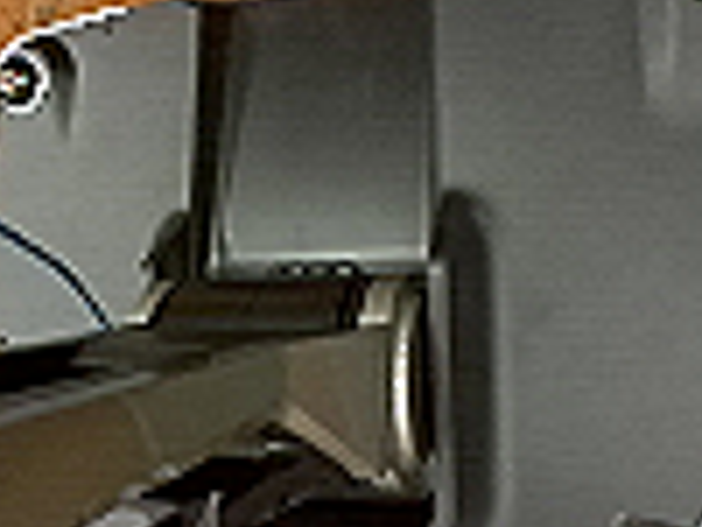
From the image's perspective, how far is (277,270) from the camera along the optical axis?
1.561ft

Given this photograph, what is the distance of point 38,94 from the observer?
1.739 feet

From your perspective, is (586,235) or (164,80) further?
(164,80)

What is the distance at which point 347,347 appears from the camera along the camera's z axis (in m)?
0.301

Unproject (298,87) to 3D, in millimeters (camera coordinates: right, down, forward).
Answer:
(-41, -138, 495)

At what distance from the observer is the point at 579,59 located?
1.321ft

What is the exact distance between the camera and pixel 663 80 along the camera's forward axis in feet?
1.271

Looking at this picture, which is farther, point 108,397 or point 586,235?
point 586,235

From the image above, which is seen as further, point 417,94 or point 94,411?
point 417,94

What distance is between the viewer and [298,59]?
499mm

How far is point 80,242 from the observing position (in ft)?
1.667

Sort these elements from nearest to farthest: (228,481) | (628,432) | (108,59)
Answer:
(228,481) → (628,432) → (108,59)

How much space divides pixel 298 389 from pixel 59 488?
12.5 centimetres

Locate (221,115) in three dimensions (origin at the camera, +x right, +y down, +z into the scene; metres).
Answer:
(-0.105, -0.119, 0.507)

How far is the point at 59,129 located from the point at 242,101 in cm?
16.0

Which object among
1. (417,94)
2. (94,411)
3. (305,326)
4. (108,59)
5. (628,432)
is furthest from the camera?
(108,59)

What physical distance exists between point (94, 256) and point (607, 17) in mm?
406

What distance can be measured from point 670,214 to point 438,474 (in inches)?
8.09

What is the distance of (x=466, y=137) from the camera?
0.415m

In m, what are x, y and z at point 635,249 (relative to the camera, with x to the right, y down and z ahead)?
(0.169, -0.008, 0.383)

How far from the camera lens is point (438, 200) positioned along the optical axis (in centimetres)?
41.5

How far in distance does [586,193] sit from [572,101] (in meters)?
0.059

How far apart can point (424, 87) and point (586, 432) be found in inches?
10.11
